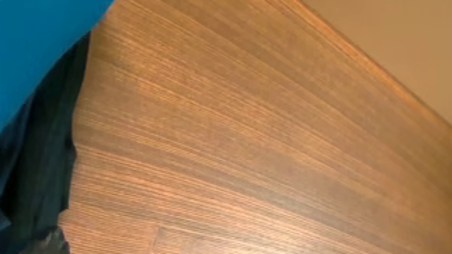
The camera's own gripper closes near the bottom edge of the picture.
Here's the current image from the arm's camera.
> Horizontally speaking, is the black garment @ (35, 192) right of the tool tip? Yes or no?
No
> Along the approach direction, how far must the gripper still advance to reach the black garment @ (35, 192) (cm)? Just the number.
13.8
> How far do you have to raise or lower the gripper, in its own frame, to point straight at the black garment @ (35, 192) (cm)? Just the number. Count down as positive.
9.8
